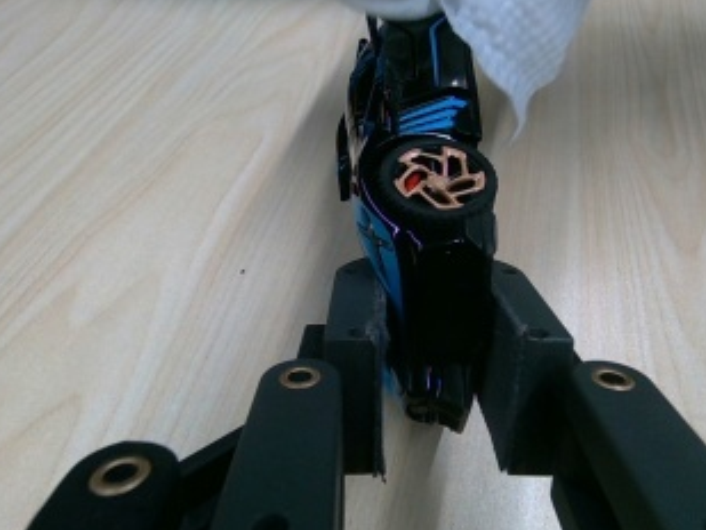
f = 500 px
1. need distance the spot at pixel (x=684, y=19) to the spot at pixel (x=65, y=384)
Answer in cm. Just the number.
33.3
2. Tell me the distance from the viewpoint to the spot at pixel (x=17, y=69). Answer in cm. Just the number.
22.9
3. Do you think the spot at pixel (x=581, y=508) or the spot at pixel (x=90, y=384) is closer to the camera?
spot at pixel (x=581, y=508)
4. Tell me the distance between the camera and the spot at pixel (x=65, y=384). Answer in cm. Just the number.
13.6
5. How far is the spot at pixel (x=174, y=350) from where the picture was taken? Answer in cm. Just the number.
14.2
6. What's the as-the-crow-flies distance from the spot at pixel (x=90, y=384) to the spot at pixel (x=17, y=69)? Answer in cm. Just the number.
17.2
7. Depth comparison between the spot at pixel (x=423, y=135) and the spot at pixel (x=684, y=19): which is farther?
spot at pixel (x=684, y=19)
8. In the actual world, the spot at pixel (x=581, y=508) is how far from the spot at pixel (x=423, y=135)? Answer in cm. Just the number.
6.0
